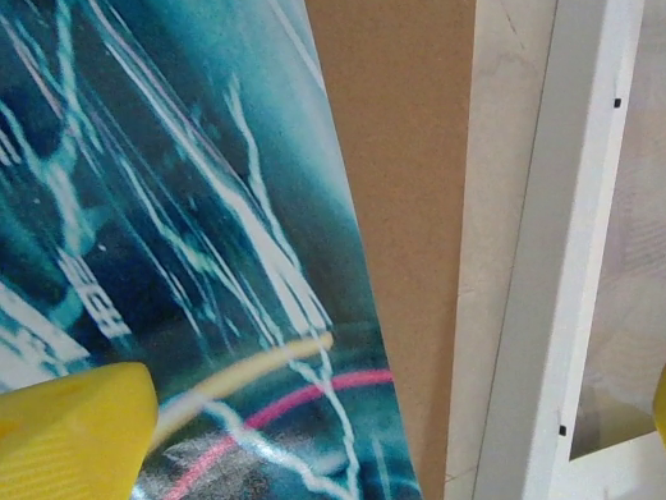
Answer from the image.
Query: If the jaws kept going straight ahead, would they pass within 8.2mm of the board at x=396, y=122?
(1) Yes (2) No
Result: 2
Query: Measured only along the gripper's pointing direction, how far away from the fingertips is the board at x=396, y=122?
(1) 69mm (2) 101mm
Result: 2
